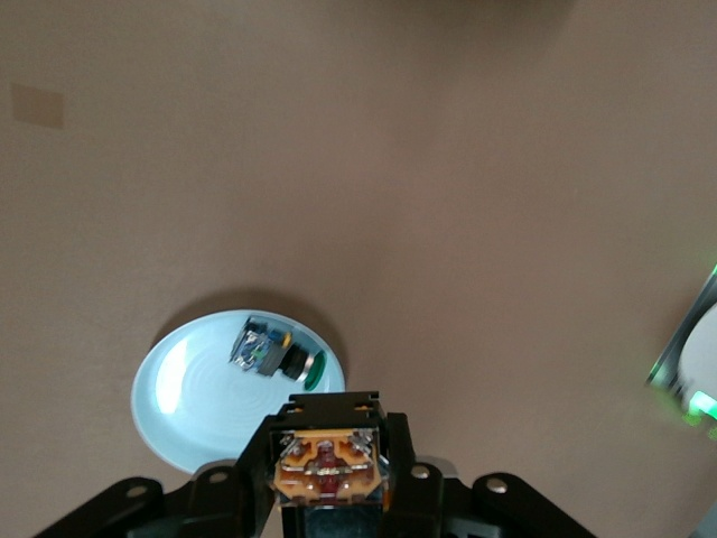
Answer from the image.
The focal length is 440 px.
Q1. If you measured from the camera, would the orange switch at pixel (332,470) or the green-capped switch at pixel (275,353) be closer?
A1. the orange switch

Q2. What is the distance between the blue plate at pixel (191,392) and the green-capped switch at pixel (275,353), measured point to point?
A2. 9.7 centimetres

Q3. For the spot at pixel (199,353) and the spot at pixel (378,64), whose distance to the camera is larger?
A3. the spot at pixel (199,353)

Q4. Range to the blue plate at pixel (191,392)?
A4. 39.3 centimetres

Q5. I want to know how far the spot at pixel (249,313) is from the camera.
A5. 36.7 centimetres

